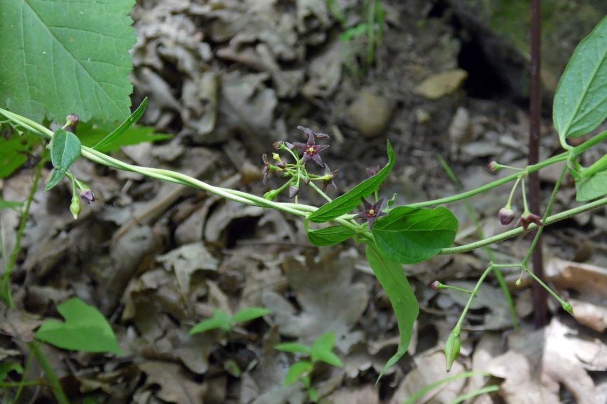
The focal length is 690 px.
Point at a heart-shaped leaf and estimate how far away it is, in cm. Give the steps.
Location: (80, 329)
Edge pixels: (43, 321), (115, 337)
Size in pixels = √((115 − 43)² + (337 − 321)²) = 74 px
Physical size ≈ 4.7 cm
Distance from the camera = focal length × physical size ÷ size in pixels = 690 × 4.7 ÷ 74 = 43.8 cm
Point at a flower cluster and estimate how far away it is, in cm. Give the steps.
Location: (299, 164)
Edge pixels: (263, 181), (328, 146)
Size in pixels = √((328 − 263)² + (181 − 146)²) = 74 px
Physical size ≈ 3.4 cm
Distance from the camera = focal length × physical size ÷ size in pixels = 690 × 3.4 ÷ 74 = 31.7 cm
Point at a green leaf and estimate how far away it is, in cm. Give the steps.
Location: (395, 297)
Edge pixels: (374, 230), (405, 352)
Size in pixels = √((405 − 374)² + (352 − 230)²) = 126 px
Physical size ≈ 5.8 cm
Distance from the camera = focal length × physical size ÷ size in pixels = 690 × 5.8 ÷ 126 = 31.8 cm
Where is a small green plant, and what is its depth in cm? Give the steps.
Location: (229, 320)
Edge pixels: (190, 329), (270, 310)
Size in pixels = √((270 − 190)² + (329 − 310)²) = 82 px
Physical size ≈ 5.7 cm
Distance from the camera = focal length × physical size ÷ size in pixels = 690 × 5.7 ÷ 82 = 48.0 cm
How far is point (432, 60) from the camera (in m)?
0.722
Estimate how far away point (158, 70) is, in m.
0.666
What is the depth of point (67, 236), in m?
0.555
